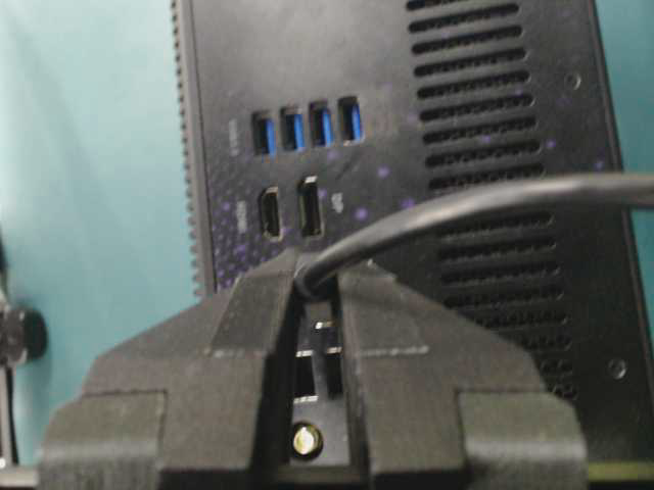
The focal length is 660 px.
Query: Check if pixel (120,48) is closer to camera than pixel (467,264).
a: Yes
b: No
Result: b: No
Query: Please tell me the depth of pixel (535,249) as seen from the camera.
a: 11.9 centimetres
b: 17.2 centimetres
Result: b: 17.2 centimetres
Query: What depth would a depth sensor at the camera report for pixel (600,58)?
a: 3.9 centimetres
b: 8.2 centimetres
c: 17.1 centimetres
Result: c: 17.1 centimetres
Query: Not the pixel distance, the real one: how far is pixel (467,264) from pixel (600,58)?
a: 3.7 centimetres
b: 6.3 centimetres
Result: b: 6.3 centimetres
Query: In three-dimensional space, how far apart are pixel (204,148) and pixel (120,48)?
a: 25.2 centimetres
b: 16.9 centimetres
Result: a: 25.2 centimetres
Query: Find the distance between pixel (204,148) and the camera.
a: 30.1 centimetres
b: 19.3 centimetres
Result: b: 19.3 centimetres
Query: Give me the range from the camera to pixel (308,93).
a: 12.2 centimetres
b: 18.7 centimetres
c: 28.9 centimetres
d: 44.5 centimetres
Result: b: 18.7 centimetres
